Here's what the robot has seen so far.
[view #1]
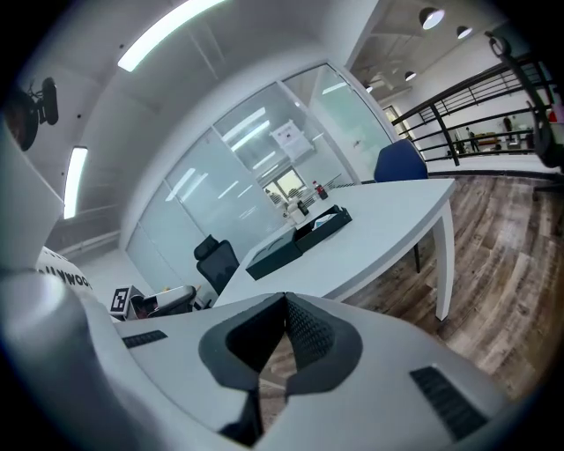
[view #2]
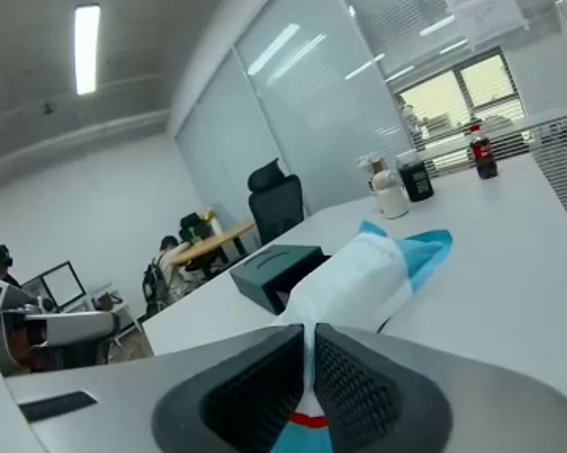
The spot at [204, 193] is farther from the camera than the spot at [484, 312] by 3.35 meters.
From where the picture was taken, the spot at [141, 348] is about 2.31 meters away.
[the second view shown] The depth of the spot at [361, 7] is 1.04 meters.
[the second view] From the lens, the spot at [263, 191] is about 1.66 meters away.
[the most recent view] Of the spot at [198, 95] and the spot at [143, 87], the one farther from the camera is the spot at [143, 87].
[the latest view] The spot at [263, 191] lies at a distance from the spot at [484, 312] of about 1.54 meters.
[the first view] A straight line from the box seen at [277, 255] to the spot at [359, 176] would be 1.73 meters long.
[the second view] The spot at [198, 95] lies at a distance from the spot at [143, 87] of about 1.43 meters.
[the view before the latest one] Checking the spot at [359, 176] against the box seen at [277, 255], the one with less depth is the box seen at [277, 255].
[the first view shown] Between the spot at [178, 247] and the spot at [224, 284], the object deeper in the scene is the spot at [178, 247].
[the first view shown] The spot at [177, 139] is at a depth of 1.44 meters.
